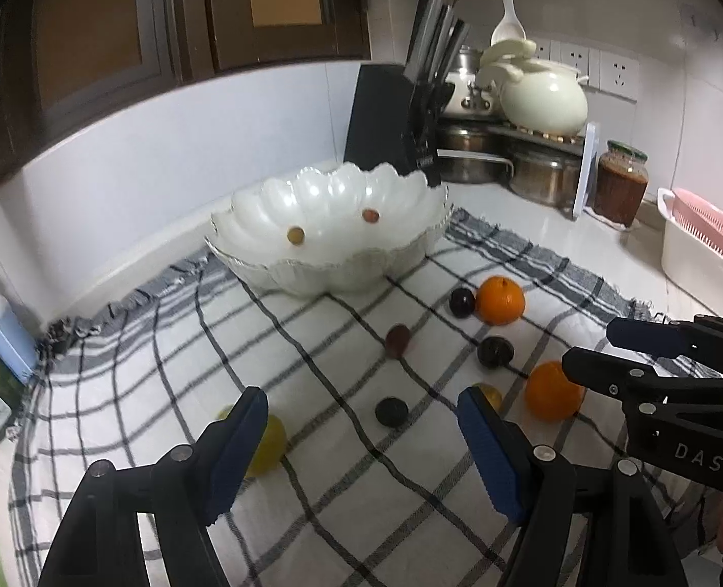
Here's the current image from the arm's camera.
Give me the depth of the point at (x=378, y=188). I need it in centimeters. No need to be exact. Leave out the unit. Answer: 44
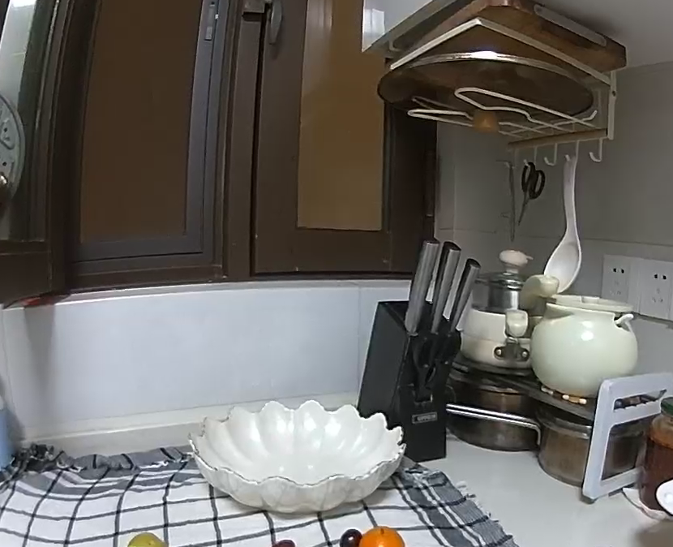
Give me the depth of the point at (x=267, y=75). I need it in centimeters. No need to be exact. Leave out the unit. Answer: 84
